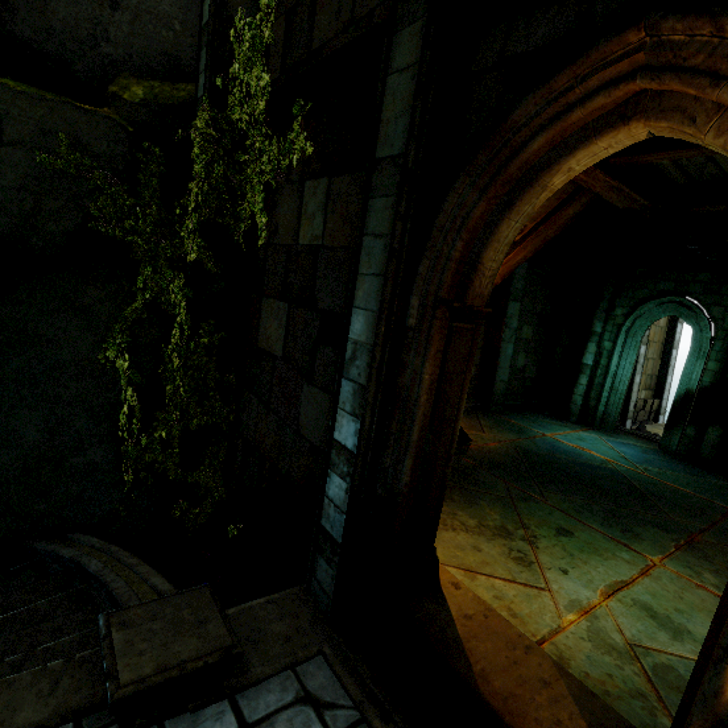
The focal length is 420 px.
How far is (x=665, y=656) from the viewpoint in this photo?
13.4 feet

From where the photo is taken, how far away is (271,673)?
140 inches

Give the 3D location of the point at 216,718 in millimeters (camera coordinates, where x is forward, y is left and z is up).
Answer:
(3151, 1129, -2732)

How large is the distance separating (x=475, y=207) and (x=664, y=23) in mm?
1304

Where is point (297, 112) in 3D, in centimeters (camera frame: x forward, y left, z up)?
(510, 77, 291)

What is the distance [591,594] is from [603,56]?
5.37 m

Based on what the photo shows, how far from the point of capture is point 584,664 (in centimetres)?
386

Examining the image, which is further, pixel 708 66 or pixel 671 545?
pixel 671 545

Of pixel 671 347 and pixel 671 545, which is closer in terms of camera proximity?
pixel 671 545

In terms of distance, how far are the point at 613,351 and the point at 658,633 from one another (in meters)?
10.1

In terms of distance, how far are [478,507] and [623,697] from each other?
10.7 ft

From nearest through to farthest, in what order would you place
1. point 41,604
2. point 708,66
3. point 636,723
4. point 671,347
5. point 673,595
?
point 708,66 < point 636,723 < point 41,604 < point 673,595 < point 671,347

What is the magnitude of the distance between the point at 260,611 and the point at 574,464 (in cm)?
794

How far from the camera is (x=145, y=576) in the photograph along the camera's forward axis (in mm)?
4699

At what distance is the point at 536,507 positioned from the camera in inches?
277

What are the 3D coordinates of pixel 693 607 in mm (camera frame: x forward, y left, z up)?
(4950, -4066, -3013)

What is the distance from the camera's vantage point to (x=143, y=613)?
3516 mm

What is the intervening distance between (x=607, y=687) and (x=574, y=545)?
254 centimetres

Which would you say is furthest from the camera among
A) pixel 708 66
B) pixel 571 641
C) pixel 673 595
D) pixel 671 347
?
pixel 671 347

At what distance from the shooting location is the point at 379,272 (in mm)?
3699

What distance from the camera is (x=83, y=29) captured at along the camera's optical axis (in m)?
7.93

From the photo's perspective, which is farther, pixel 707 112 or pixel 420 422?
pixel 420 422

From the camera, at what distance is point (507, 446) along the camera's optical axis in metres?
10.1
